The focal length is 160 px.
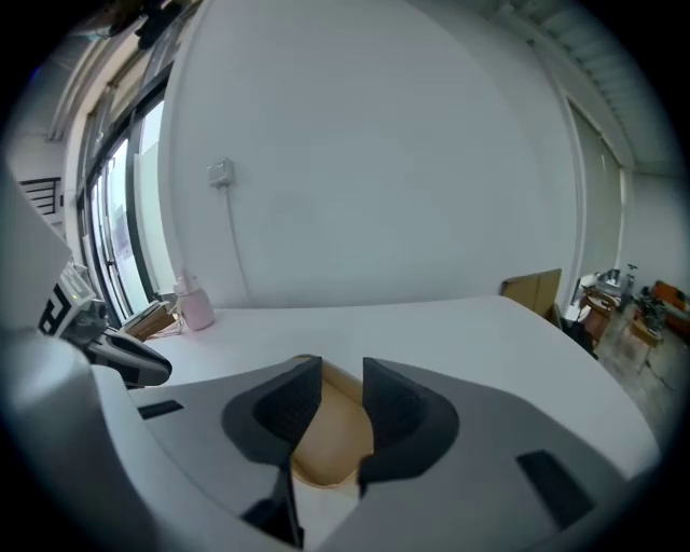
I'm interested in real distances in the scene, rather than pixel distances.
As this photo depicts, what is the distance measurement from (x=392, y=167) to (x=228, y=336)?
27.46 inches

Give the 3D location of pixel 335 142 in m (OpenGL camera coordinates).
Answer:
(-0.019, 0.420, -0.421)

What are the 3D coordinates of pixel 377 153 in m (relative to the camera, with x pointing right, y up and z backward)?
(0.112, 0.387, -0.430)

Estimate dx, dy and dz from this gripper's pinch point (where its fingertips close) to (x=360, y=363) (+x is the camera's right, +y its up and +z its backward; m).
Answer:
(0.039, -0.097, -0.156)

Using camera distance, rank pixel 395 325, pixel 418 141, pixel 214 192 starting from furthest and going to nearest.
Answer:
pixel 214 192
pixel 418 141
pixel 395 325

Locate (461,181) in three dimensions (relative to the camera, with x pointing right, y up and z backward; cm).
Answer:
(41.7, 33.5, -44.2)

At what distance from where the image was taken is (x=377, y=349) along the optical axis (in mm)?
289

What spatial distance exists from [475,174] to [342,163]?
19.02 inches

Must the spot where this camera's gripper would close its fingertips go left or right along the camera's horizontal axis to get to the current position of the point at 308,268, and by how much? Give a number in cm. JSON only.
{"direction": "left", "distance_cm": 10.6}

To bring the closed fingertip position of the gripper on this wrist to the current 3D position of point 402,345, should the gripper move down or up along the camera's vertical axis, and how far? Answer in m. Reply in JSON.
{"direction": "down", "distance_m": 0.077}

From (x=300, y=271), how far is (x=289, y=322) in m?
0.19

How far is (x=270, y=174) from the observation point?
0.45 meters

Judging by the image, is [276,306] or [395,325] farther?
[276,306]

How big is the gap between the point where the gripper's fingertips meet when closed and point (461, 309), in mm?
398

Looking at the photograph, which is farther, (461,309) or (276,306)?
(276,306)

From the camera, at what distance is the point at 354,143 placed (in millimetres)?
421

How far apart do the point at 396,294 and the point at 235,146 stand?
0.79 meters

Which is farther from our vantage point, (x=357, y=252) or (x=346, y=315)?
(x=357, y=252)

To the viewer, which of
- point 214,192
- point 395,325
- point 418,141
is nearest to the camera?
point 395,325

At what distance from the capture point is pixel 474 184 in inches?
17.39

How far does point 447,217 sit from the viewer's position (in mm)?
482

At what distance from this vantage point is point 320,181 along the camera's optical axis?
1.508 feet

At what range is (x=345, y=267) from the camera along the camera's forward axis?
0.54 m

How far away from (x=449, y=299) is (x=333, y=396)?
57.2 cm

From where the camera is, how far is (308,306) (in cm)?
58.2

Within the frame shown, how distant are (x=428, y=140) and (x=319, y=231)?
1.581 feet

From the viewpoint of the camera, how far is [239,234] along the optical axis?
51.4 cm
